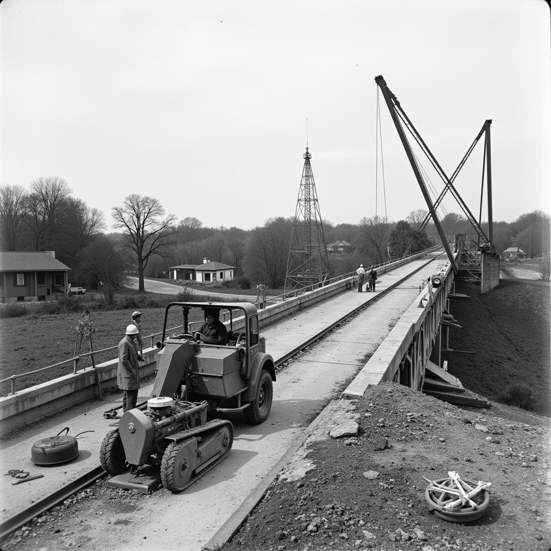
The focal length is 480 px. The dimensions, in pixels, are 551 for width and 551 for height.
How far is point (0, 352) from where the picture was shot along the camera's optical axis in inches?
760

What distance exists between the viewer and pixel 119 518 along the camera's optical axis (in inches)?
230

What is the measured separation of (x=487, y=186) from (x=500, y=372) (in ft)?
127

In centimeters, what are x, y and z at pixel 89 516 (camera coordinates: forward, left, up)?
(593, 229, -296)

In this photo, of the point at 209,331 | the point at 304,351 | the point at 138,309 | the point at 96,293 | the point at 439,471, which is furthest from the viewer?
the point at 96,293

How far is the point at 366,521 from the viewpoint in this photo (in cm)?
534

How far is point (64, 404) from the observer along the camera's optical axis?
31.1 feet

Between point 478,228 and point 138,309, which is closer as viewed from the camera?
point 138,309

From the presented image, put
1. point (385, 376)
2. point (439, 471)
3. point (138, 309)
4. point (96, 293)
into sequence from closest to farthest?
point (439, 471) → point (385, 376) → point (138, 309) → point (96, 293)

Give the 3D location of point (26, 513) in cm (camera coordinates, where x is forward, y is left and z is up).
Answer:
(588, 303, -289)

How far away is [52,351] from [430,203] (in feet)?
93.2

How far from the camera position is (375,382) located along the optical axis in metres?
10.7

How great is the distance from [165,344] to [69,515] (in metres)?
2.73

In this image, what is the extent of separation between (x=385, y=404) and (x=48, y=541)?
19.7 ft

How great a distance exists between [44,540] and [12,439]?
315 centimetres

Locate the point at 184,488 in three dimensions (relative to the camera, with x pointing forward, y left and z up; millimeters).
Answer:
(6480, 1217, -2863)

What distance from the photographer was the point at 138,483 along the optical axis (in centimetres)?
642

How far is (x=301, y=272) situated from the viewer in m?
67.5

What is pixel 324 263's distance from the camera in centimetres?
7700

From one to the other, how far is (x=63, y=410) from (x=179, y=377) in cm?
333

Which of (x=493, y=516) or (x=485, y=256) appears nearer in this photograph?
(x=493, y=516)

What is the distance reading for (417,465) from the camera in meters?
6.71

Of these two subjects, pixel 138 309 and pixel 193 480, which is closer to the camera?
pixel 193 480
